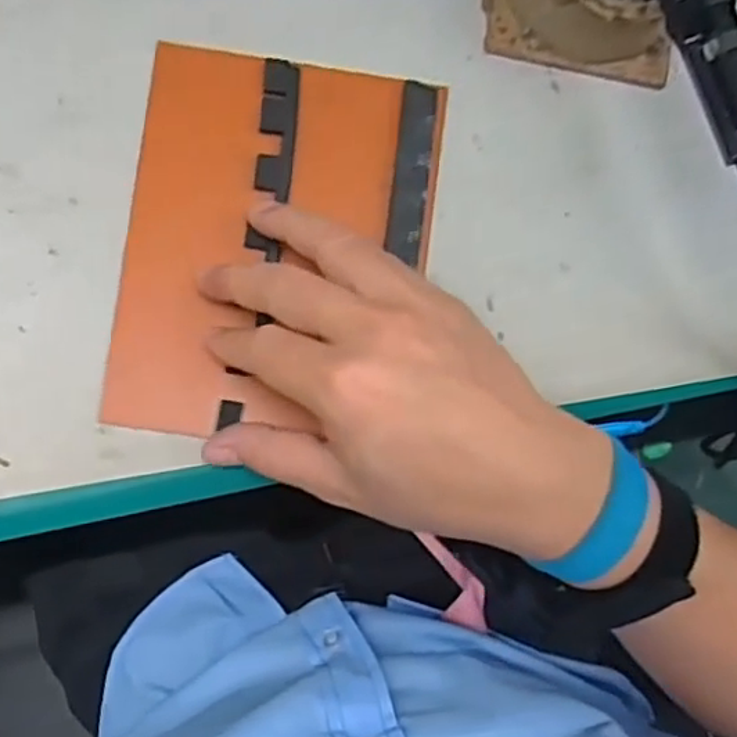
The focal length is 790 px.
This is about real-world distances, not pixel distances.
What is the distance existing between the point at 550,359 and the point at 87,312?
8.11 inches

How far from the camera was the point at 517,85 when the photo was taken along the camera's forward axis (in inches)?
15.07

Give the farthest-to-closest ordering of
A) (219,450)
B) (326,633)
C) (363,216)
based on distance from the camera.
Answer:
(326,633) → (363,216) → (219,450)

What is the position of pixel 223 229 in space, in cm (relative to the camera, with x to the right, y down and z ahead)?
(-6.5, -6.0, 34.8)

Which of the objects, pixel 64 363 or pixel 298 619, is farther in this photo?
pixel 298 619

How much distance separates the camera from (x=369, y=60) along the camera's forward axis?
37.0cm

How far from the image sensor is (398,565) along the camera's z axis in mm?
529

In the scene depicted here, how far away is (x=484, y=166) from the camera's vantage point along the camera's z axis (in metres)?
0.375

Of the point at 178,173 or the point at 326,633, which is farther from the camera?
the point at 326,633

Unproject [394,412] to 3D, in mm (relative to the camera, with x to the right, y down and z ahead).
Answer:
(8, 16, 274)

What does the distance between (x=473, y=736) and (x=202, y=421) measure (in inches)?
7.57

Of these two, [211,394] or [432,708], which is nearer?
[211,394]

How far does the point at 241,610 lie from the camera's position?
48.6 centimetres

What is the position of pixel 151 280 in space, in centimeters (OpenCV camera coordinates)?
(-9.5, -3.8, 34.1)

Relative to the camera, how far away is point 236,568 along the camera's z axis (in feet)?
1.699

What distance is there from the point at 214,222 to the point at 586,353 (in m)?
0.178

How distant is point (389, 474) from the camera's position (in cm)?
28.2

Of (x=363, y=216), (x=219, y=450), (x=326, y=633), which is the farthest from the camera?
(x=326, y=633)

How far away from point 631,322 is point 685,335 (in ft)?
0.089

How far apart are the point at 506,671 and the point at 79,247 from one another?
0.308m

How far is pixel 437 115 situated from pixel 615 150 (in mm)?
83

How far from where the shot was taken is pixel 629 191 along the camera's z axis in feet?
1.247

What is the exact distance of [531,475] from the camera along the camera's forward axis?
0.928ft
